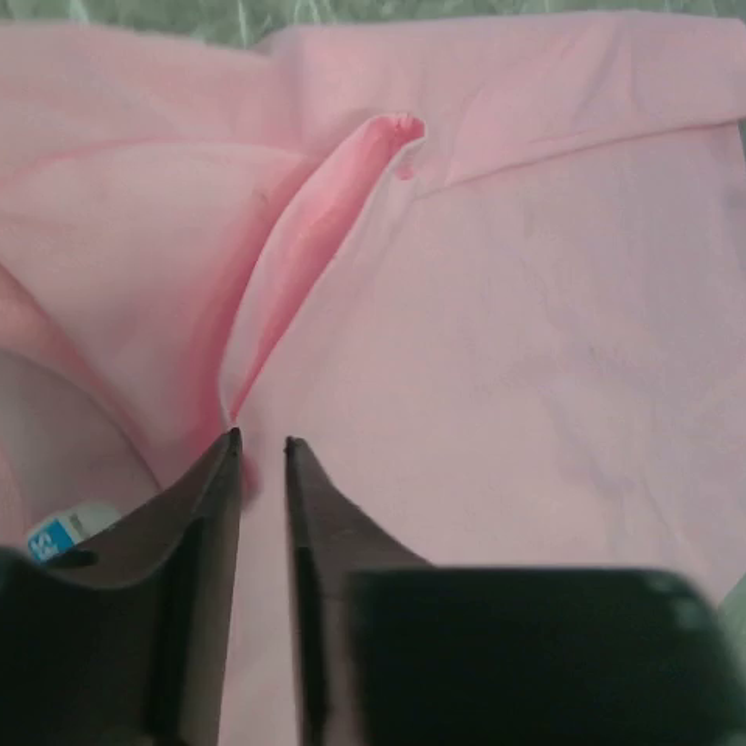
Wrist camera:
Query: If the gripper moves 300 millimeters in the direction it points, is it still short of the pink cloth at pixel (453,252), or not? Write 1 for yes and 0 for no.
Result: 0
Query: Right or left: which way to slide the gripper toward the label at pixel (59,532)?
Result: left
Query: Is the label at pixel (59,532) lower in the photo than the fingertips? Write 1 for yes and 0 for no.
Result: 1
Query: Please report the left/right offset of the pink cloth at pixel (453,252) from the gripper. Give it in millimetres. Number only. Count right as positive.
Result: +81
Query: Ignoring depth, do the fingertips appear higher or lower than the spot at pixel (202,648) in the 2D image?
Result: higher
